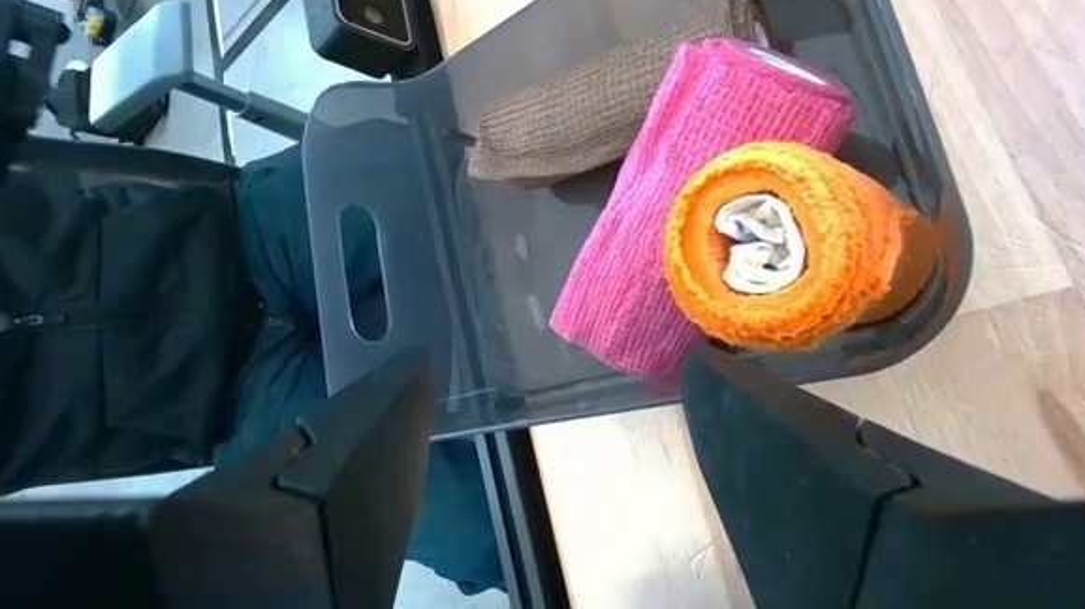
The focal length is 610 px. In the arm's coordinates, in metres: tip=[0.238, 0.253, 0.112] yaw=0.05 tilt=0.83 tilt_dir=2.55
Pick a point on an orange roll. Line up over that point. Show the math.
Orange roll: at (777, 241)
Going straight down, the gripper lands at: (782, 351)
Offset right in the image ≈ 0.031 m
Offset up in the image ≈ 0.022 m
Image right, in the arm's axes = (cos(yaw), sin(yaw)) = (cos(0.05), sin(0.05)) = (0.999, 0.050)
Image up, in the arm's axes = (-sin(yaw), cos(yaw)) = (-0.050, 0.999)
Move = offset right * image right + offset up * image up = 0.031 * (0.999, 0.050) + 0.022 * (-0.050, 0.999) = (0.030, 0.024) m
Target = tip + move = (0.238, 0.253) + (0.030, 0.024) = (0.268, 0.277) m
Distance to move = sqrt(0.030^2 + 0.024^2) = 0.038 m
Lined up to begin with (within 0.02 m)? 0.038 >= 0.02, so no
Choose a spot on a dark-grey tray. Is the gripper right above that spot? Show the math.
Dark-grey tray: at (471, 339)
Going straight down, the gripper lands at: (782, 351)
Offset right in the image ≈ -0.133 m
Offset up in the image ≈ 0.002 m
Image right, in the arm's axes = (cos(yaw), sin(yaw)) = (cos(0.05), sin(0.05)) = (0.999, 0.050)
Image up, in the arm's axes = (-sin(yaw), cos(yaw)) = (-0.050, 0.999)
Move = offset right * image right + offset up * image up = -0.133 * (0.999, 0.050) + 0.002 * (-0.050, 0.999) = (-0.133, -0.005) m
Target = tip + move = (0.238, 0.253) + (-0.133, -0.005) = (0.105, 0.248) m
Distance to move = sqrt((-0.133)^2 + (-0.005)^2) = 0.133 m
Lined up (within 0.02 m)? 0.133 >= 0.02, so no
